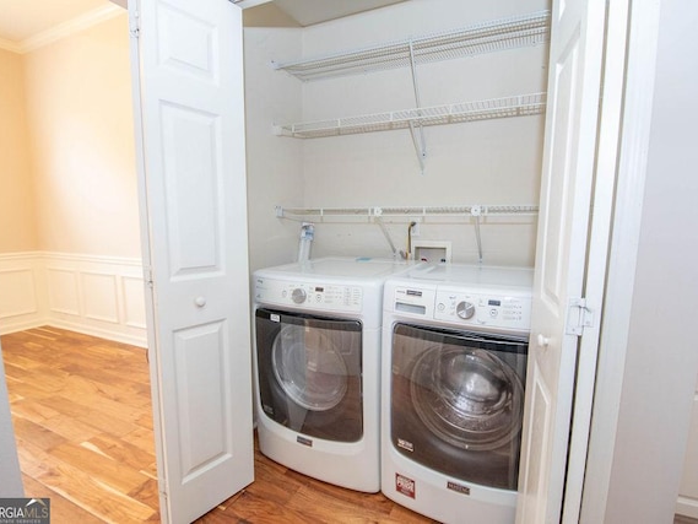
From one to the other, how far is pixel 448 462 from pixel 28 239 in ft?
15.3

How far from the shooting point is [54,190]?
367cm

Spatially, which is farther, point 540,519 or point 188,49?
point 188,49

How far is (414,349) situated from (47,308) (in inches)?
174

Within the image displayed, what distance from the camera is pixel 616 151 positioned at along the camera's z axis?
636mm

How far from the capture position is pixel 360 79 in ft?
6.96

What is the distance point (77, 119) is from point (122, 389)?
8.42 ft

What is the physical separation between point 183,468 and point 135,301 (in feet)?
7.71

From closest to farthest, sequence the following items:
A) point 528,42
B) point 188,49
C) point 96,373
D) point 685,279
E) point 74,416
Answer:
point 685,279, point 188,49, point 528,42, point 74,416, point 96,373

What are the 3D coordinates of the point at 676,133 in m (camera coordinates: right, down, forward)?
(0.67, -0.26, 0.67)

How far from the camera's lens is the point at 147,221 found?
1.22 meters

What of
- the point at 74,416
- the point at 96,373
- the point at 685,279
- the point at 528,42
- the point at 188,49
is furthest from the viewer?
the point at 96,373

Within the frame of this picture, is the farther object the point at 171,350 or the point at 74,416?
the point at 74,416

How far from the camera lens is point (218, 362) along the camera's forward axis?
144cm

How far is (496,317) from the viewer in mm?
1173

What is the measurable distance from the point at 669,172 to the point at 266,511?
5.83 ft

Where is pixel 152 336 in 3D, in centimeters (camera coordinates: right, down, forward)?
(-70, 27, 127)

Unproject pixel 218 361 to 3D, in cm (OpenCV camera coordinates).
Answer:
(-53, 41, 144)

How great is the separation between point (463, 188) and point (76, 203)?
12.1 feet

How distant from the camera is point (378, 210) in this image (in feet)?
6.24

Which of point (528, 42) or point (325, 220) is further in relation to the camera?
point (325, 220)

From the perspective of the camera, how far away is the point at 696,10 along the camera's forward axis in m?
0.65

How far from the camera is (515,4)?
1.66 meters
